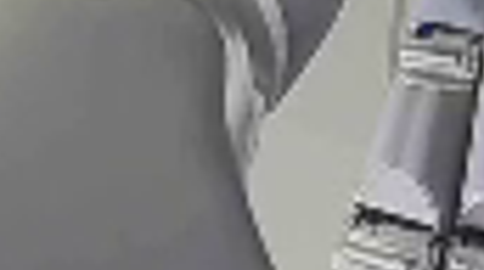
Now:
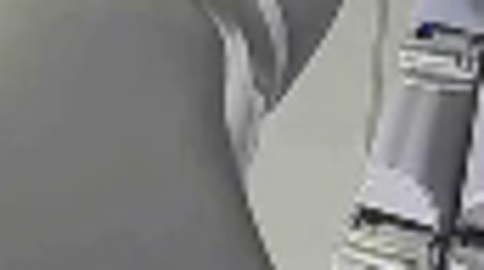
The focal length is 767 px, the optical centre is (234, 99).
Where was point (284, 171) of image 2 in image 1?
[283, 167]
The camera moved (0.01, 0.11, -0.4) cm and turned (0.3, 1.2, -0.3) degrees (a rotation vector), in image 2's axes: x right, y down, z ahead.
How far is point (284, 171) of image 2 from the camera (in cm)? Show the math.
Match in image 1: (283, 167)
Lens distortion: too large to triangulate
Estimated depth ≈ 97.5 cm
